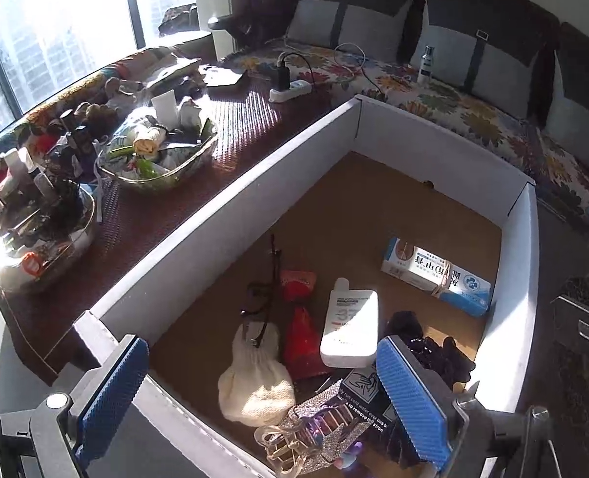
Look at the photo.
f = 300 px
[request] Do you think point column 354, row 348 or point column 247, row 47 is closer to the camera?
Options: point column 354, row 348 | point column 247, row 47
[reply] point column 354, row 348
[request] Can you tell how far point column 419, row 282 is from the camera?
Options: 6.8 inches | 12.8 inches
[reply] 12.8 inches
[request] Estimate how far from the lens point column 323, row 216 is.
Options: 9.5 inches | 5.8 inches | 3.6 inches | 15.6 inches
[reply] 15.6 inches
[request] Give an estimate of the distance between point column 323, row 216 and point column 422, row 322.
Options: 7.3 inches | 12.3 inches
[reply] 7.3 inches
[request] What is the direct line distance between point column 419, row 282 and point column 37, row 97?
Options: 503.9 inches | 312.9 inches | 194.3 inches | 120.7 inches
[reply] 120.7 inches
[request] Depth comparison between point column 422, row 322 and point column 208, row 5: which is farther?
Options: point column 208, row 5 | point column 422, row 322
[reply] point column 208, row 5
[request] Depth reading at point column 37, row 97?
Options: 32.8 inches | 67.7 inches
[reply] 67.7 inches
